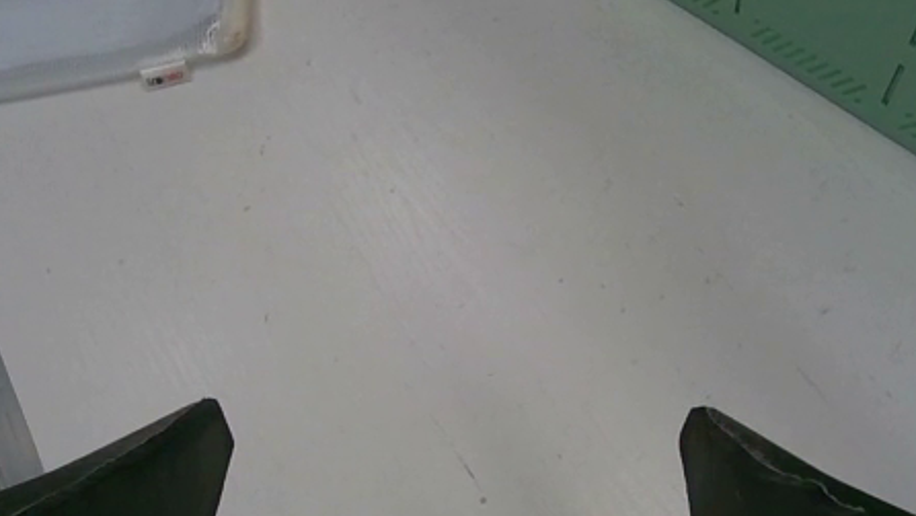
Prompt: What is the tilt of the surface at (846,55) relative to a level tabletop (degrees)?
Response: 89

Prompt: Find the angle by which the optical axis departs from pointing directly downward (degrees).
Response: 30

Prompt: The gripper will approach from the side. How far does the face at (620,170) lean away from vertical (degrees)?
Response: 90

